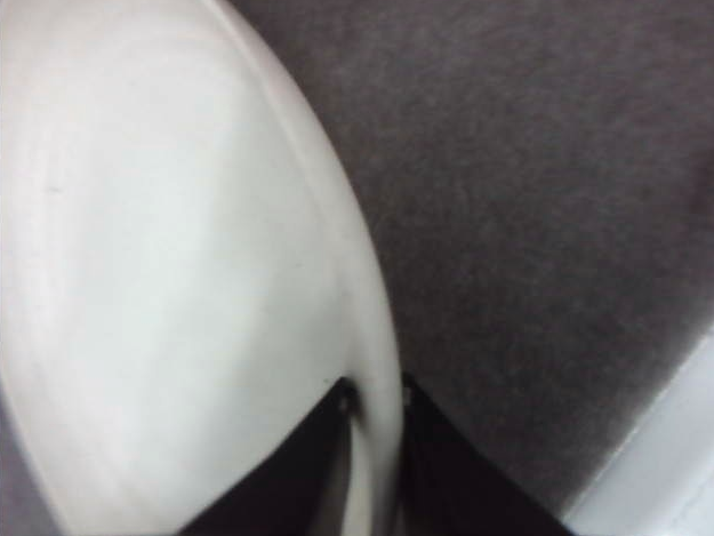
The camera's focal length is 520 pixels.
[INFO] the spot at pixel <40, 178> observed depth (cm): 19.8
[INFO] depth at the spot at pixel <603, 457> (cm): 12.8
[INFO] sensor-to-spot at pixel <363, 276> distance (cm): 13.9
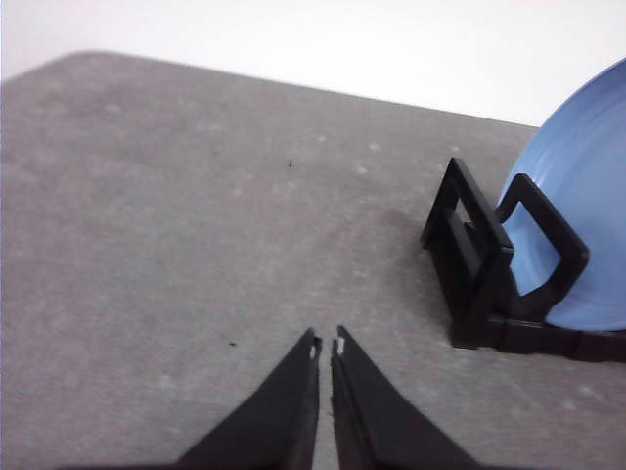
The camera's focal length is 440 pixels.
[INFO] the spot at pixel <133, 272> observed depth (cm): 29.5
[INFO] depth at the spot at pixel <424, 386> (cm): 25.8
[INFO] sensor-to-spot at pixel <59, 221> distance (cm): 32.6
